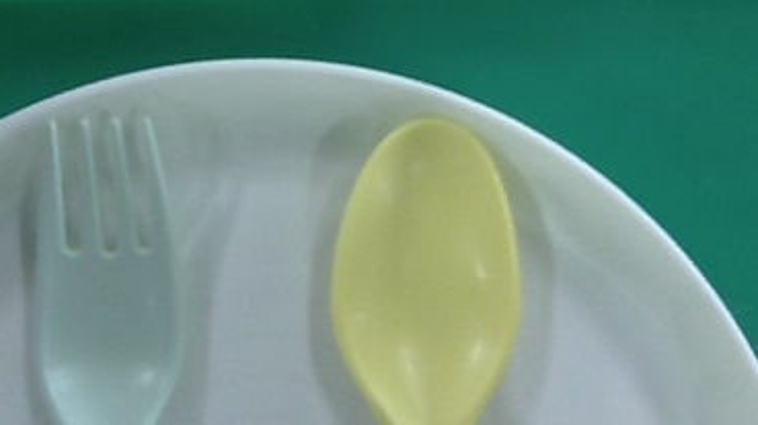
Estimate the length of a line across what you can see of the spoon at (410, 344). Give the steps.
Real size ≈ 3.1 cm
Edges: (337, 344), (516, 344)
Size in the image = 516 − 337 = 179 px
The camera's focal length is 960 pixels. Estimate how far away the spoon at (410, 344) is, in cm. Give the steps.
Distance = focal length × real size ÷ size in the image = 960 × 3.1 ÷ 179 = 16.6 cm
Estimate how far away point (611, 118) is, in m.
0.185
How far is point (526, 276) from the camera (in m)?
0.174
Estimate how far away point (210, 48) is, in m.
0.182
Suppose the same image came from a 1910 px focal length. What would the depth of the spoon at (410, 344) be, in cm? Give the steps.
Distance = focal length × real size ÷ size in the image = 1910 × 3.1 ÷ 179 = 33.1 cm
